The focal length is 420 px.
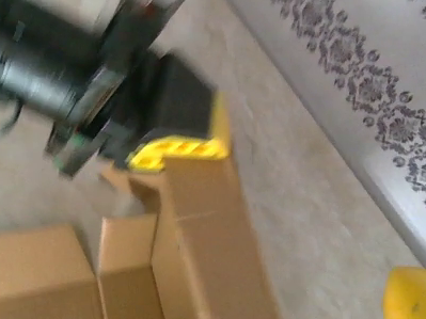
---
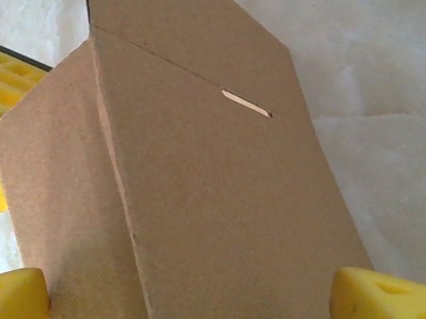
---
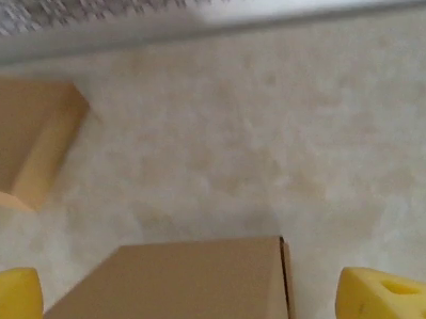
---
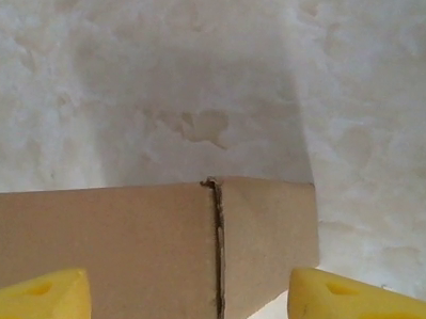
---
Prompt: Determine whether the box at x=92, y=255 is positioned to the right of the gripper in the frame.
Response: No

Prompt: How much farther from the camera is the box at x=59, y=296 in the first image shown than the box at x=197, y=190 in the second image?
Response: 8.7 in

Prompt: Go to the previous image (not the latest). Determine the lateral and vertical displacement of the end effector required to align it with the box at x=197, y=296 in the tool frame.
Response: Right by 0.3 in / down by 5.4 in

